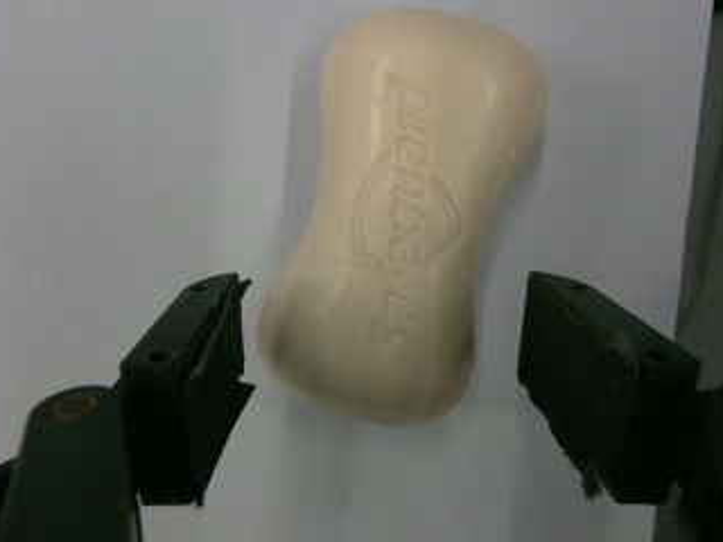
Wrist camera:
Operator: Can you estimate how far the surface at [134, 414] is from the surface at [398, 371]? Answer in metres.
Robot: 0.058 m
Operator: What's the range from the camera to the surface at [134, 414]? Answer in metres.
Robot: 0.067 m
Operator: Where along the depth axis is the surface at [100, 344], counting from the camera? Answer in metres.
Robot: 0.141 m
